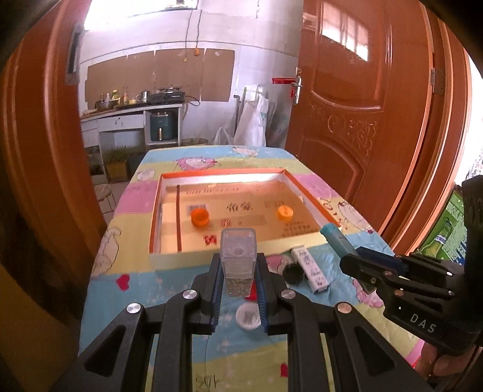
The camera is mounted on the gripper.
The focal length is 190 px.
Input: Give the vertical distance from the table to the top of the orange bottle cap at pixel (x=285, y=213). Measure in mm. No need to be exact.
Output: 17 mm.
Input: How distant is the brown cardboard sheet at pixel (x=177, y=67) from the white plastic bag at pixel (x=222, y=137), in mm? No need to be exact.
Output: 1136 mm.
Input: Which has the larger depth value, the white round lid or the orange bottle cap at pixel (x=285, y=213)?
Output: The orange bottle cap.
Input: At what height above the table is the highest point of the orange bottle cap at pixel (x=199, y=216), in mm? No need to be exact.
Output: 20 mm.
